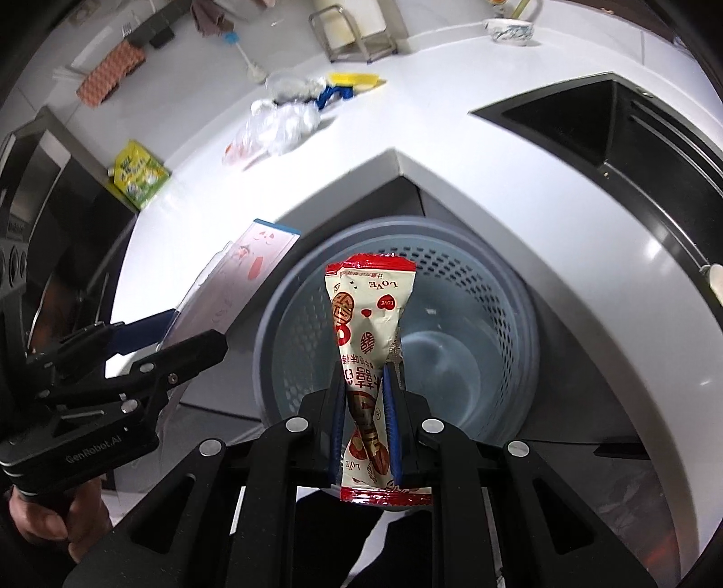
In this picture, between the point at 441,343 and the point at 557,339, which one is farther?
the point at 441,343

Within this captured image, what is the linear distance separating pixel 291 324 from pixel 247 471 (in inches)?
9.87

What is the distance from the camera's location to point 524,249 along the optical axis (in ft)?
0.49

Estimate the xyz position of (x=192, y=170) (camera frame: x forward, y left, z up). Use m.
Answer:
(0.464, 0.370, 0.298)

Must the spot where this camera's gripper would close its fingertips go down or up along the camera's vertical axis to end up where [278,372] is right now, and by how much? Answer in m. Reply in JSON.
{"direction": "down", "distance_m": 0.032}

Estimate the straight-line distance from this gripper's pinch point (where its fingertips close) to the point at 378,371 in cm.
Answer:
1.8

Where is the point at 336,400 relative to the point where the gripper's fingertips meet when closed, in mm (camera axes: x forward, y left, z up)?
(-36, 10, 4)

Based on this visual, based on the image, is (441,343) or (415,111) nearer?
(415,111)

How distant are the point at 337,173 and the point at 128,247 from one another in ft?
1.78

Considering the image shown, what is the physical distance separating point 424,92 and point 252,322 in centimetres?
37.9

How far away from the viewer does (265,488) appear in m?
0.05

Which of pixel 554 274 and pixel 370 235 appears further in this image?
pixel 370 235

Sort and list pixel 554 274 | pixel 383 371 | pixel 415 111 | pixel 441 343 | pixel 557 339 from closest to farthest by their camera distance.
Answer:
pixel 383 371 < pixel 554 274 < pixel 557 339 < pixel 415 111 < pixel 441 343

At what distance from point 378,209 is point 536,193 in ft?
0.58

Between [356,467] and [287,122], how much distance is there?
346 millimetres

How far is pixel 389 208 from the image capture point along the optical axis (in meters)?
0.30

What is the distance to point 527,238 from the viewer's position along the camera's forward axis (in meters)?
0.15

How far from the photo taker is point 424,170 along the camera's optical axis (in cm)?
20.9

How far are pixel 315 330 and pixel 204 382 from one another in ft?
0.75

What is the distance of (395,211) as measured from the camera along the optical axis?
310 millimetres

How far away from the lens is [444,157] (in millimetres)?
201

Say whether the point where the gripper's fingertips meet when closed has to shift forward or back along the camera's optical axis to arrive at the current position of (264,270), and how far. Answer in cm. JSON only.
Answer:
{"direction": "forward", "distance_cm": 2.3}

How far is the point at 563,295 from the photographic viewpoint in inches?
5.26

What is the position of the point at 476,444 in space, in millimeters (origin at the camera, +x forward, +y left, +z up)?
(72, -34, -41)

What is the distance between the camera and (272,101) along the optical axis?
0.30 metres

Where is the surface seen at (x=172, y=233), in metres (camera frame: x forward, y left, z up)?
(0.338, 0.288, 0.114)

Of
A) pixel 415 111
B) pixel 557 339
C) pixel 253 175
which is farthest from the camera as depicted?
pixel 253 175
